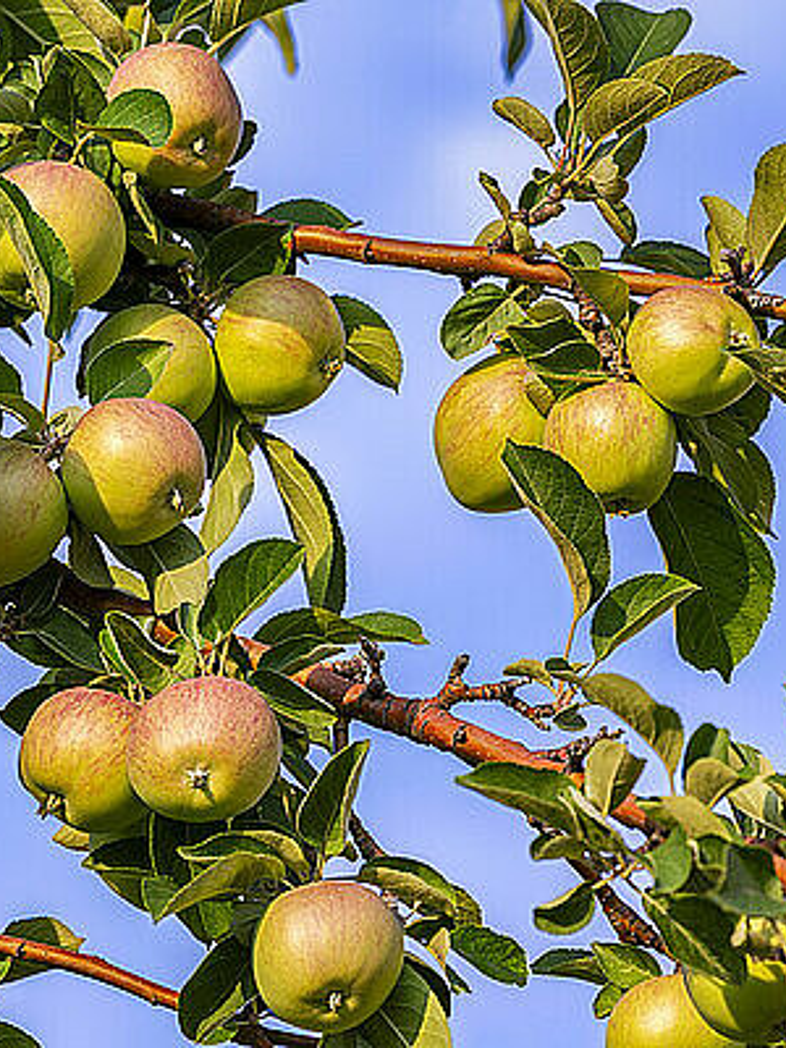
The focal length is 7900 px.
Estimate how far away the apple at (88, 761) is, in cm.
348.5
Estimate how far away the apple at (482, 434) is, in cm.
359.7
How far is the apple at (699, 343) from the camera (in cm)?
351.0
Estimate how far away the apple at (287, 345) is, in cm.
356.6
